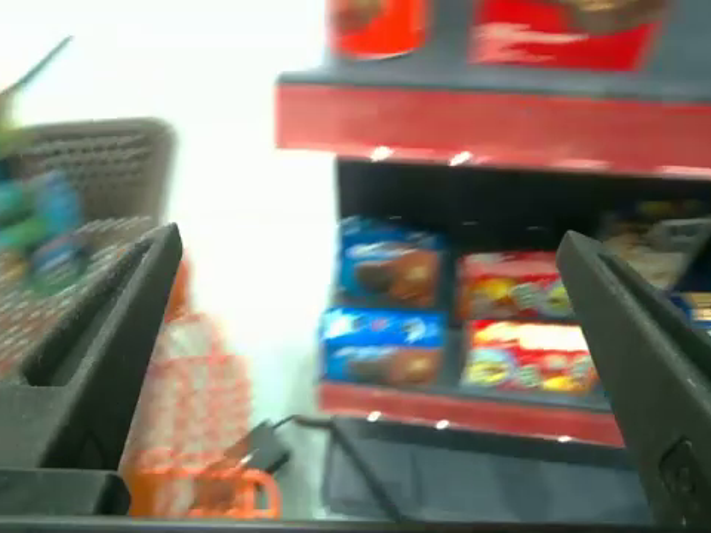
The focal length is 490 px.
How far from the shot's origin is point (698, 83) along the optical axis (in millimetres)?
283

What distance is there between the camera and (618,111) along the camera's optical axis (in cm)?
28.4

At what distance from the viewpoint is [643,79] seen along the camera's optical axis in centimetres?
28.8

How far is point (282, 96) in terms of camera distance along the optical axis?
29.6cm

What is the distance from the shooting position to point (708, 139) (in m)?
0.29

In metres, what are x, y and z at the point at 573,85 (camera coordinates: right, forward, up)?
(0.125, 0.285, 0.104)

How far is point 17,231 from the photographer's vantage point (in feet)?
0.92

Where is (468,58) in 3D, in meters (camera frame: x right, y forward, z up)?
(0.070, 0.307, 0.130)

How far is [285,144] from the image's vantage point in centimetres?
30.9

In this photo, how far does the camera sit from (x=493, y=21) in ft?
0.94

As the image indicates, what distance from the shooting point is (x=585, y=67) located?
11.58 inches

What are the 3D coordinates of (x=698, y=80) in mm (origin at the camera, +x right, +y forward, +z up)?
(194, 284, 105)
